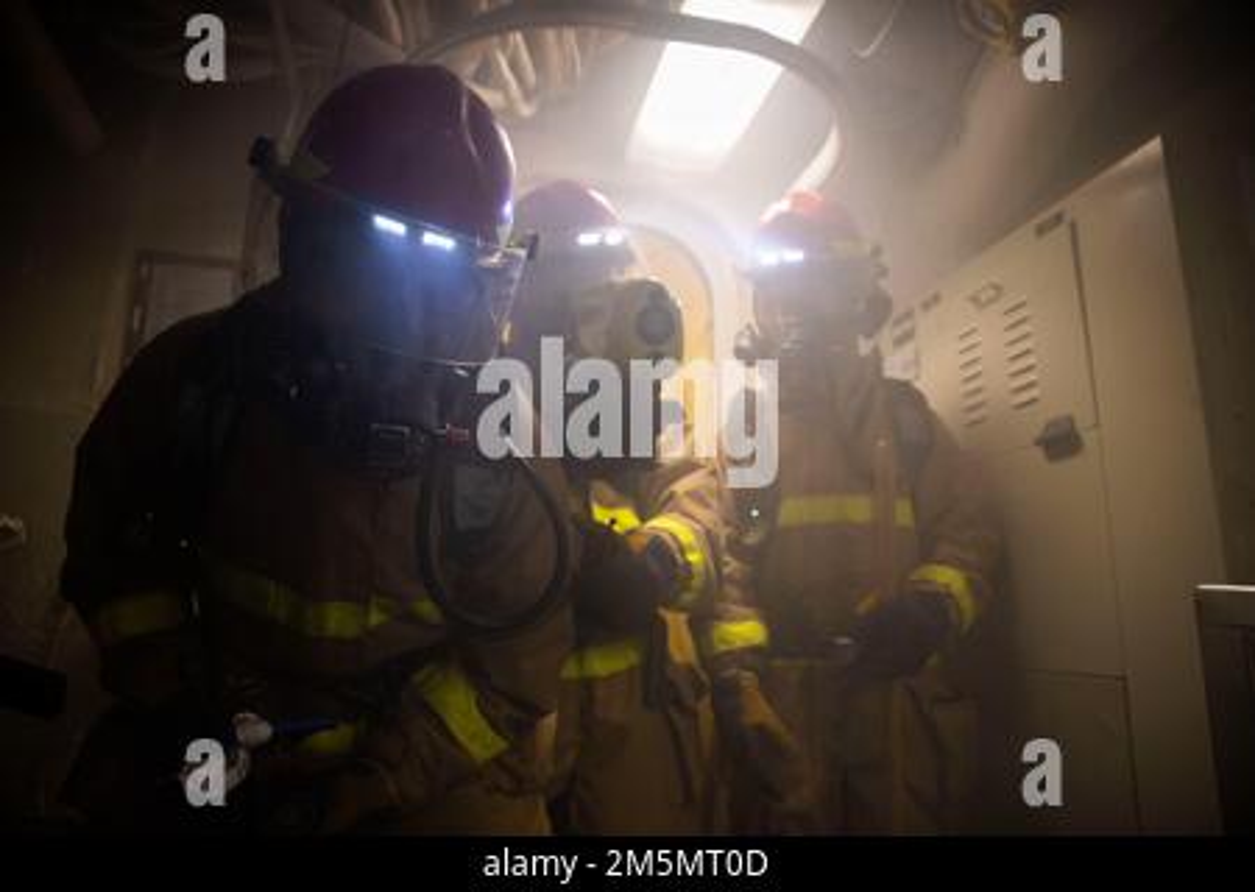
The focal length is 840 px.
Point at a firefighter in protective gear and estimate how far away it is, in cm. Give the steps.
Pixel: (324, 508)
Endpoints: (274, 832), (397, 68)
Size in the image = √((397 − 274)² + (832 − 68)²) = 774 px
Real size ≈ 93.0 cm
Distance = focal length × real size / size in the image = 840 × 93.0 / 774 = 100.9 cm
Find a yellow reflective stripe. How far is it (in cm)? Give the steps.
Pixel: (310, 609)
Endpoints: (213, 589), (439, 623)
Size in the image = √((439 − 213)² + (623 − 589)²) = 229 px
Real size ≈ 26.8 cm
Distance = focal length × real size / size in the image = 840 × 26.8 / 229 = 98.3 cm
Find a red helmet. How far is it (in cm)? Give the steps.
Pixel: (414, 149)
Endpoints: (316, 112), (511, 188)
Size in the image = √((511 − 316)² + (188 − 112)²) = 209 px
Real size ≈ 28.0 cm
Distance = focal length × real size / size in the image = 840 × 28.0 / 209 = 112.5 cm
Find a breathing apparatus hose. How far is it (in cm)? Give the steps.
Pixel: (439, 556)
Endpoints: (433, 439), (534, 620)
Size in the image = √((534 − 433)² + (620 − 439)²) = 207 px
Real size ≈ 24.8 cm
Distance = focal length × real size / size in the image = 840 × 24.8 / 207 = 100.6 cm
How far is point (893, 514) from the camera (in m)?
1.525
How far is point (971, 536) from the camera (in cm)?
151.3
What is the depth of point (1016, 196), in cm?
166.7
